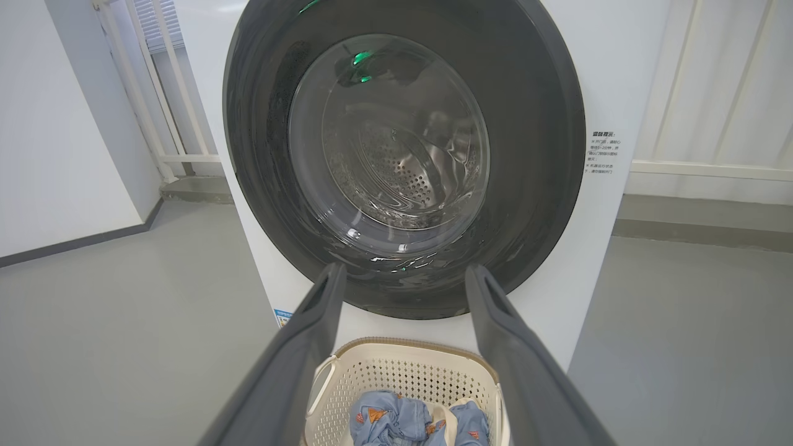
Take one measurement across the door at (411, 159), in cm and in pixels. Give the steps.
Real size ≈ 45.0 cm
Edge pixels: (232, 159), (583, 159)
Apparent size = 583 - 232 = 351 px
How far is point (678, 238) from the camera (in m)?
1.014
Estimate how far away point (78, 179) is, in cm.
115.4
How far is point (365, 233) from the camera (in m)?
0.500
